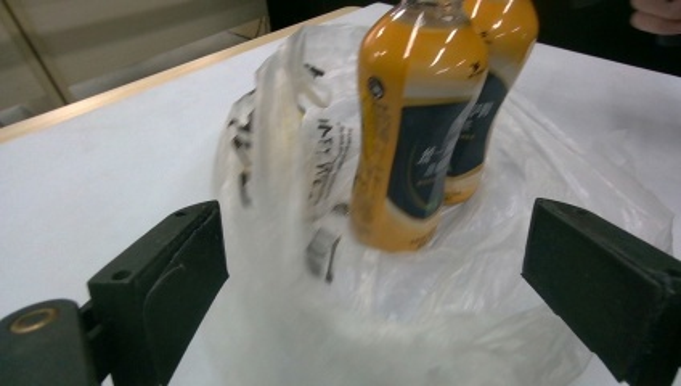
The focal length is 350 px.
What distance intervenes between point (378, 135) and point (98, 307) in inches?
5.37

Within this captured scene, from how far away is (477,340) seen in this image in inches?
7.54

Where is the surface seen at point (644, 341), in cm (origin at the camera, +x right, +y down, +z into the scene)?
(5.7, 2.8, 6.5)

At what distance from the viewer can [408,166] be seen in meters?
0.18

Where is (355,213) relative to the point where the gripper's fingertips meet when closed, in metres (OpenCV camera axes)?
(0.000, 0.005, 0.107)

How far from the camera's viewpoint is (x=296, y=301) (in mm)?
201

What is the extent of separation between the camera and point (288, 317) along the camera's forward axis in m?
0.20

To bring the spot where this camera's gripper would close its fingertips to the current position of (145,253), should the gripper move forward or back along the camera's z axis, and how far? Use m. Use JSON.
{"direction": "back", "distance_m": 0.042}

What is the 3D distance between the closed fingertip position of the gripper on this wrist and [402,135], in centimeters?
6.6

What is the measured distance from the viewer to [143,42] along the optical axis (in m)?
1.43

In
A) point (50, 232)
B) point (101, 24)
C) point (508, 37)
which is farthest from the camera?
point (101, 24)

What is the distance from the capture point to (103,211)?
0.838 feet

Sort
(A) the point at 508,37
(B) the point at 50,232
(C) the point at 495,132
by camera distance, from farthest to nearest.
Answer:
(C) the point at 495,132
(B) the point at 50,232
(A) the point at 508,37

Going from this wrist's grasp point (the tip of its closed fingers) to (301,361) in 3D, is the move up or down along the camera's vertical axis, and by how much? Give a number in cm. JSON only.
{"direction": "down", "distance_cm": 8.2}

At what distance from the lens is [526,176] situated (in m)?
0.28

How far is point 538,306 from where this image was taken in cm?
20.9

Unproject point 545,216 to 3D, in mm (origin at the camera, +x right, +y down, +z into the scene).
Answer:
(54, 6, 92)

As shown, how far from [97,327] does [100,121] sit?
344mm

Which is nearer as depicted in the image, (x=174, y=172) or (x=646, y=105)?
(x=174, y=172)

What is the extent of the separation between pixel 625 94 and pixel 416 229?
1.206ft

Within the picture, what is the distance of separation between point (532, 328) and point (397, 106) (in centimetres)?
15.1

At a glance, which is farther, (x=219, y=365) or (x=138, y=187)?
(x=138, y=187)

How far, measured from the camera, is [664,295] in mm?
61

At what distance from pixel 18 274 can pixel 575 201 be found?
0.39 metres

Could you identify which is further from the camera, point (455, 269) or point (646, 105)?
point (646, 105)

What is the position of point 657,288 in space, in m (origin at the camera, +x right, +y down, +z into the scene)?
(0.057, 0.017, 0.062)
